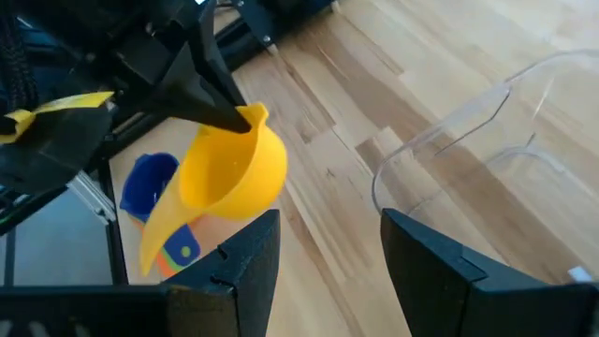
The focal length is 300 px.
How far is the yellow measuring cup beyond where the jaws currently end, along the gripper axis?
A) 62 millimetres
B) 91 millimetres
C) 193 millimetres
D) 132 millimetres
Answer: A) 62 millimetres
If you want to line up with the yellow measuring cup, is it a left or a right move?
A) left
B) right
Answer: A) left
